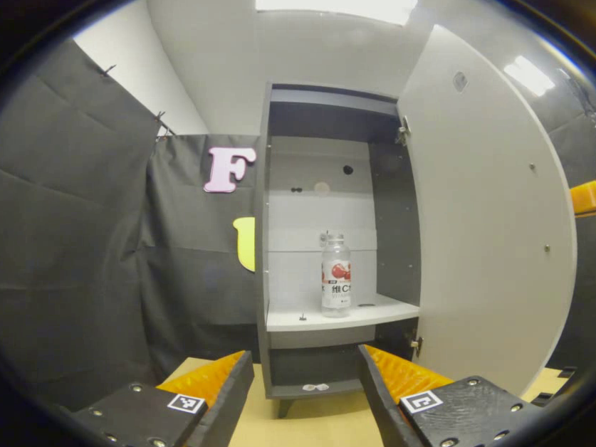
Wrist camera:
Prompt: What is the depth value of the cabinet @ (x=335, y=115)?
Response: I'd estimate 58.6 centimetres.

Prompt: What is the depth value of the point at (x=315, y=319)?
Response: I'd estimate 45.7 centimetres.

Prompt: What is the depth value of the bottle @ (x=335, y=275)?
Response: I'd estimate 47.1 centimetres.

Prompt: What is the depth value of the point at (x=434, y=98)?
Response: I'd estimate 36.6 centimetres.

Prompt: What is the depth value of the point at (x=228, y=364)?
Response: I'd estimate 10.8 centimetres.

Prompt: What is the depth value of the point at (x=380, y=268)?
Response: I'd estimate 70.6 centimetres.

